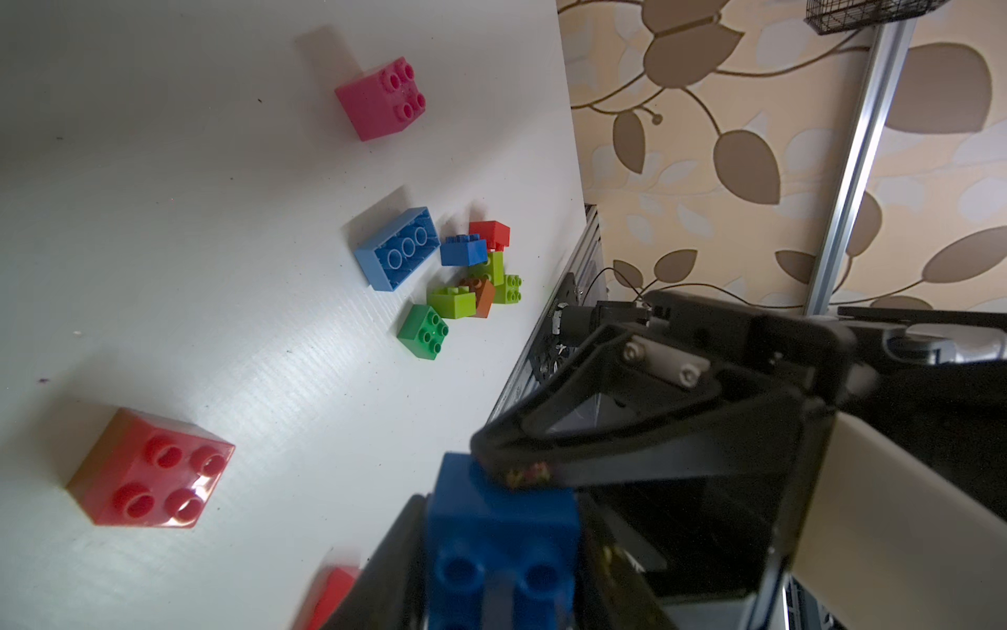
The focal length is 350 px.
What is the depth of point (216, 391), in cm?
17.7
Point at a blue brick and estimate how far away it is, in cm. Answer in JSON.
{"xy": [500, 522], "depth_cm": 7.3}
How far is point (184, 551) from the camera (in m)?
0.169
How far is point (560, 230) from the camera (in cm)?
57.7
